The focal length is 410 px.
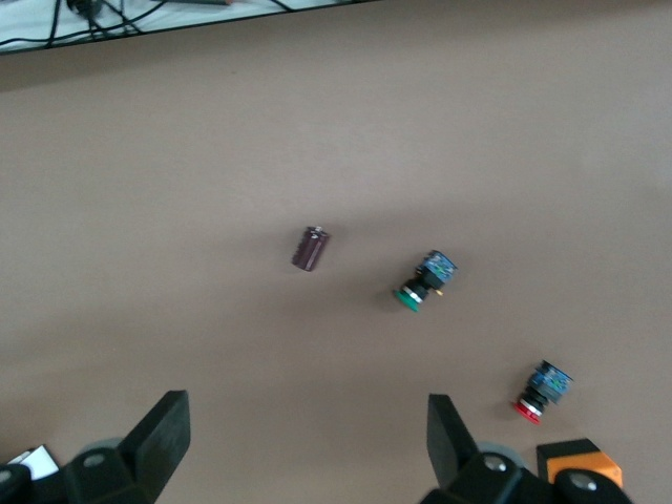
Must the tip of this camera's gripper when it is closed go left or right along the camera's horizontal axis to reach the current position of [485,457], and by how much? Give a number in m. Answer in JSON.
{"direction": "right", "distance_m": 0.050}

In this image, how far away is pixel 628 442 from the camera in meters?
0.567

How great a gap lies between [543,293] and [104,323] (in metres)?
0.586

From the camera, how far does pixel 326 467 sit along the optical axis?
0.573 m

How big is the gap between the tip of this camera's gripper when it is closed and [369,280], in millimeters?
372

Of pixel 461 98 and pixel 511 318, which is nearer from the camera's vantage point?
pixel 461 98

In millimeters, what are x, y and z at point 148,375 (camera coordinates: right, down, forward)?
(-259, 166, 551)

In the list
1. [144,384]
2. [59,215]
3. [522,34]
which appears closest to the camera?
[522,34]

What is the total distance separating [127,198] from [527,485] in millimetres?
537

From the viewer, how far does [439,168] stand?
51.0cm

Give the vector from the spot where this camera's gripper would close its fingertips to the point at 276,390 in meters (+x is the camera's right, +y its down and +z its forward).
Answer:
(-0.074, 0.127, 0.391)

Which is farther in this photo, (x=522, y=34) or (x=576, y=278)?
(x=576, y=278)

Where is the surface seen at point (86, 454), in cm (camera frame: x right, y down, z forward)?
(-6.6, 5.3, 10.6)

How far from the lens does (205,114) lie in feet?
1.642

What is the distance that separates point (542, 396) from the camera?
1.746 feet

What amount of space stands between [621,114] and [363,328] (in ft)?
1.379

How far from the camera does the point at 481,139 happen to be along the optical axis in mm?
504

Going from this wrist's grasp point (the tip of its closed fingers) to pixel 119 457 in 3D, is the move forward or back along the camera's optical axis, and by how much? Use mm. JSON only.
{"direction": "back", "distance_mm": 53}

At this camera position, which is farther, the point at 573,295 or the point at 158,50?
the point at 573,295

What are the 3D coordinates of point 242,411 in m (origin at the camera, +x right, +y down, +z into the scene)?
(-0.134, 0.218, 0.559)

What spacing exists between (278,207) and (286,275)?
8.9 centimetres

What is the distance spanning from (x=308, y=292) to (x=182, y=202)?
0.198 m

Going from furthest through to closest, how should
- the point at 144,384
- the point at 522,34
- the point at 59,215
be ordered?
the point at 144,384 > the point at 59,215 > the point at 522,34

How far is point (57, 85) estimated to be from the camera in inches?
19.54

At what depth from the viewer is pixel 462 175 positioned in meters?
0.511

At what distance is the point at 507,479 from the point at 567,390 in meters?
0.549

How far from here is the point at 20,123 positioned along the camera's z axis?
0.503m
